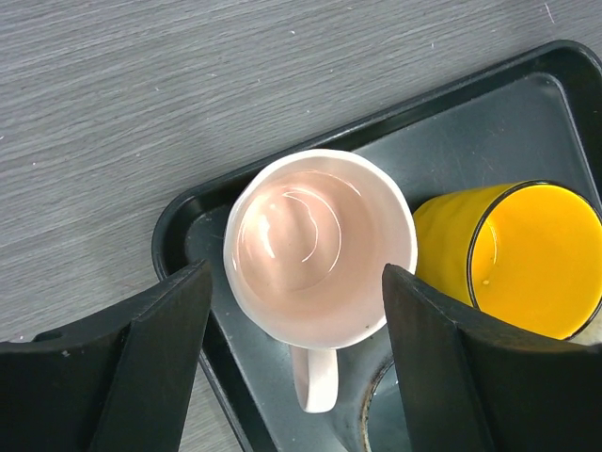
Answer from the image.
Pick the farther one: the spot at pixel (447, 228) or the spot at pixel (358, 394). Tell me briefly. Answer: The more distant is the spot at pixel (447, 228).
Compare the depth of the spot at pixel (27, 131) and the spot at pixel (449, 436); which is closer to the camera? Tell me briefly. Answer: Going with the spot at pixel (449, 436).
Need to know the nearer one: the spot at pixel (101, 384) or the spot at pixel (375, 47). Tell me briefly. Answer: The nearer one is the spot at pixel (101, 384).
